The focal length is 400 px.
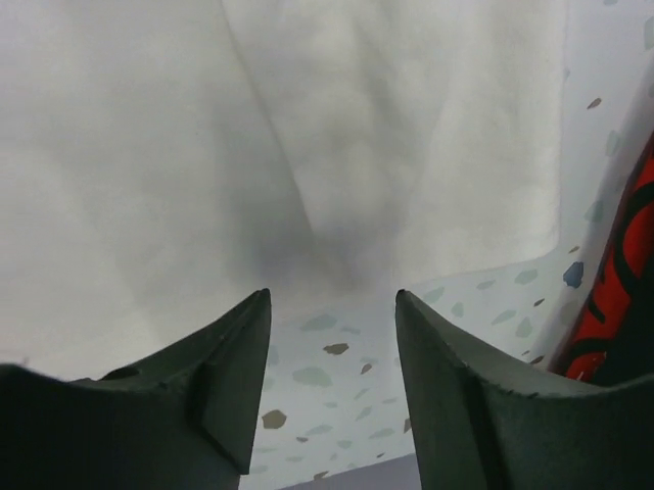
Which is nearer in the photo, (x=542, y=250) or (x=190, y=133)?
(x=190, y=133)

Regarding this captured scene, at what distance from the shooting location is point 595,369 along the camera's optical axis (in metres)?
0.206

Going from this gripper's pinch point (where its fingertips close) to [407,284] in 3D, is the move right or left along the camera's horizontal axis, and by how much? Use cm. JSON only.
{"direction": "right", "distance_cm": 3.4}

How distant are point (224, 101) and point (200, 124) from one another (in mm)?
10

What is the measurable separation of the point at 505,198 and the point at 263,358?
11.5 centimetres

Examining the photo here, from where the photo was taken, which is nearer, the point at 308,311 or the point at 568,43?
the point at 568,43

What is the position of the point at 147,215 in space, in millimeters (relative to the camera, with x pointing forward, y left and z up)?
(139, 65, 12)

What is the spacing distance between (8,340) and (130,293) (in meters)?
0.054

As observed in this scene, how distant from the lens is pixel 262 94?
0.403 ft

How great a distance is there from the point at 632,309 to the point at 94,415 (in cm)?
20.6

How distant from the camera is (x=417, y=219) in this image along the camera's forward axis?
0.163m

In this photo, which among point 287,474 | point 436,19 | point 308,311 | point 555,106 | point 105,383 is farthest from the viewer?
point 287,474

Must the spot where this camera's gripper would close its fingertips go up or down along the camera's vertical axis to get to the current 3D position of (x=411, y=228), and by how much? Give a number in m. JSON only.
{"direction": "up", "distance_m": 0.027}

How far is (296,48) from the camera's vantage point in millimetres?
117

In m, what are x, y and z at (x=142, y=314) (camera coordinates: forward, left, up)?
(0.165, 0.079, -0.026)

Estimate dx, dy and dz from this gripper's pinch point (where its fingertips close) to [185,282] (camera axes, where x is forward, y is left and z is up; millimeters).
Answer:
(10, 58, 6)

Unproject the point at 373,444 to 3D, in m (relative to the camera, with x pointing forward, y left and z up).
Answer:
(0.268, -0.026, -0.129)

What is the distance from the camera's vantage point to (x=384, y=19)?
11.7cm

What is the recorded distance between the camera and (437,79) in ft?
0.428

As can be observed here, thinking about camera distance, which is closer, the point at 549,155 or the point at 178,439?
the point at 178,439

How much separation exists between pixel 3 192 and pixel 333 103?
0.354 feet

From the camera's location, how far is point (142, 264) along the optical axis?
5.93 inches

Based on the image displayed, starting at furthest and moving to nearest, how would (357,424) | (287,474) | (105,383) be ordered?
(287,474) → (357,424) → (105,383)

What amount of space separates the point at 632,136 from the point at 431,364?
13.4 cm

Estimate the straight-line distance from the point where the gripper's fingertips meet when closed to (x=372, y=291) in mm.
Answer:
37

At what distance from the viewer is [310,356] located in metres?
0.201

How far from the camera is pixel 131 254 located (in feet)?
0.482
